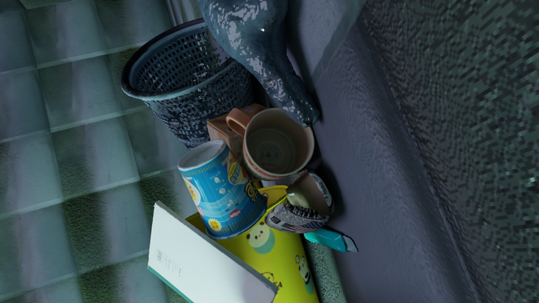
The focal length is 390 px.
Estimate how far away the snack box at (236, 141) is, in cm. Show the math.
Endpoints: (263, 106), (240, 165)
True size ≈ 9.9 cm
Size in pixels = √((263 − 240)² + (165 − 106)²) = 63 px
Distance from the camera = focal length × true size ÷ size in pixels = 390 × 9.9 ÷ 63 = 61.3 cm
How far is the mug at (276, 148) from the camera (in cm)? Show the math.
Endpoints: (230, 128), (311, 128)
True size ≈ 10.6 cm
Size in pixels = 311 − 230 = 81 px
Distance from the camera = focal length × true size ÷ size in pixels = 390 × 10.6 ÷ 81 = 51.0 cm
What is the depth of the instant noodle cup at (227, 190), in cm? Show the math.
Endpoints: (203, 143), (243, 232)
True size ≈ 13.3 cm
Size in pixels = √((243 − 203)² + (232 − 143)²) = 98 px
Distance from the camera = focal length × true size ÷ size in pixels = 390 × 13.3 ÷ 98 = 52.9 cm
